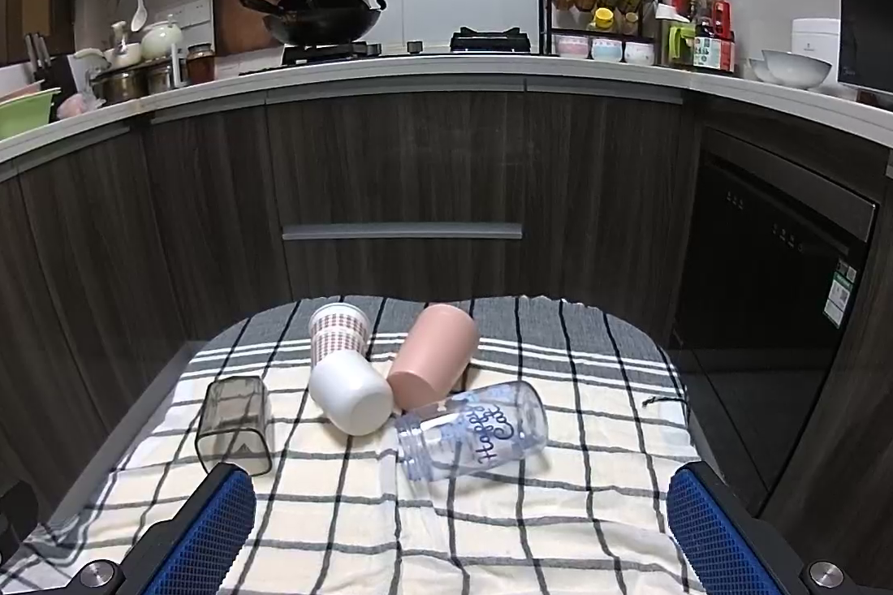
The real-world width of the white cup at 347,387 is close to 3 inches.
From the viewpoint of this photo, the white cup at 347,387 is 18 inches away.
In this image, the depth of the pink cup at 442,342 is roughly 20 inches.
